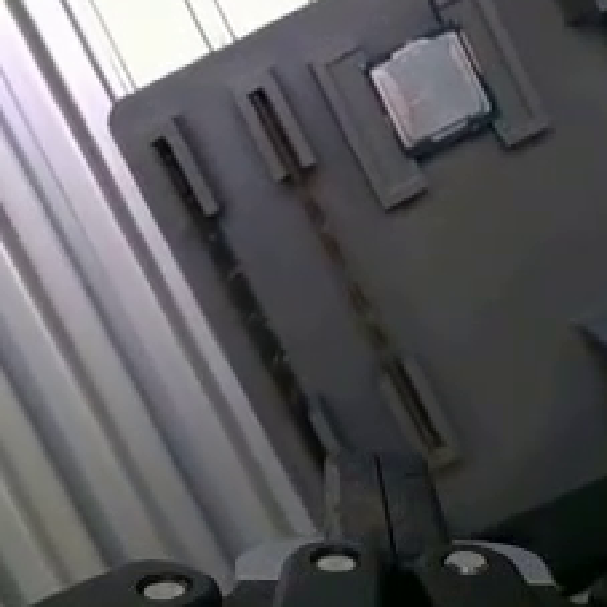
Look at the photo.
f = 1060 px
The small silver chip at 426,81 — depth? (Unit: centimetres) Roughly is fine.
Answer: Around 36 cm.
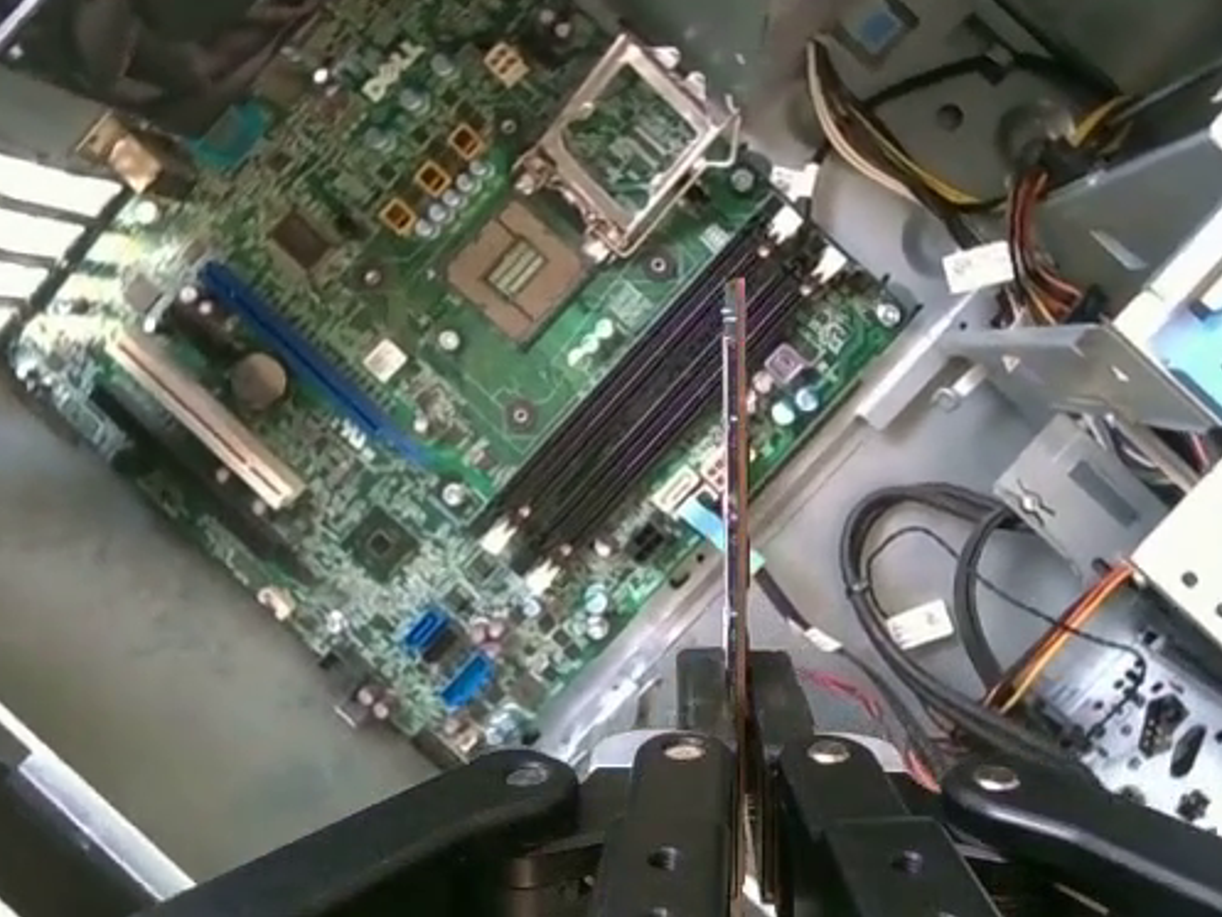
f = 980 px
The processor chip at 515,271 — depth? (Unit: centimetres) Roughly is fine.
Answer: Around 36 cm.
